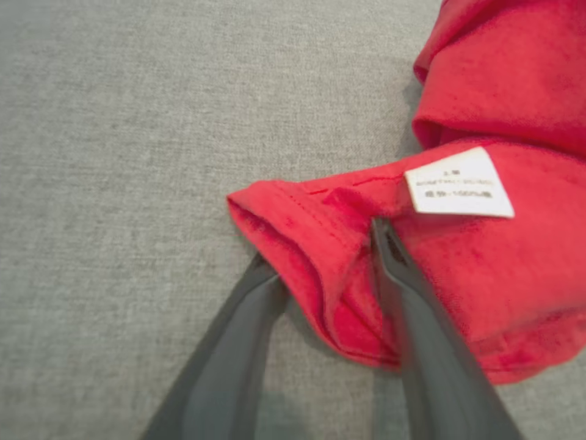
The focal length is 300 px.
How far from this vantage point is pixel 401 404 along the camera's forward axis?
77 mm

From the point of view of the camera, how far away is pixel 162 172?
0.102 m

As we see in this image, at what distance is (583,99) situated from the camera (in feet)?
0.255

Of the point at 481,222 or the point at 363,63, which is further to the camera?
the point at 363,63

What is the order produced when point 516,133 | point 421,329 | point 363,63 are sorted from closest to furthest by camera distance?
point 421,329, point 516,133, point 363,63

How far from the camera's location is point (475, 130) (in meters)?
0.094

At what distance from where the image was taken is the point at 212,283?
3.39 inches

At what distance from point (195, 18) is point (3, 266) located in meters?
0.135

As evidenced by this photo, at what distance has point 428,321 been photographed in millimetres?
67

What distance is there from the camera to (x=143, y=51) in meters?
0.131

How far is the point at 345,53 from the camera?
5.92 inches

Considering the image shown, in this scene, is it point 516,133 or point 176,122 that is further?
point 176,122

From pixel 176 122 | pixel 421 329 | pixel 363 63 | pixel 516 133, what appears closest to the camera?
pixel 421 329

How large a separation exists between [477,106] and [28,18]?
195 mm

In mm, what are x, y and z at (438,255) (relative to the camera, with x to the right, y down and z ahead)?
(41, 10, 81)

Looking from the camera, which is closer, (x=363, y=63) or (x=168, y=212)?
(x=168, y=212)

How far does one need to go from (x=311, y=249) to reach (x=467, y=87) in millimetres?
80

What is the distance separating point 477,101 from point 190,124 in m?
0.102

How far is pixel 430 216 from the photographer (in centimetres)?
8.6

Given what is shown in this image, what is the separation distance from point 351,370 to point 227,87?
0.378 ft

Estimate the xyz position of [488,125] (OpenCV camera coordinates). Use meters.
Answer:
(0.064, -0.031, 0.091)

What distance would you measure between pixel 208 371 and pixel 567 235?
3.91 inches

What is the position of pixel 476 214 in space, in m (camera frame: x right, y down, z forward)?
(0.050, -0.001, 0.077)
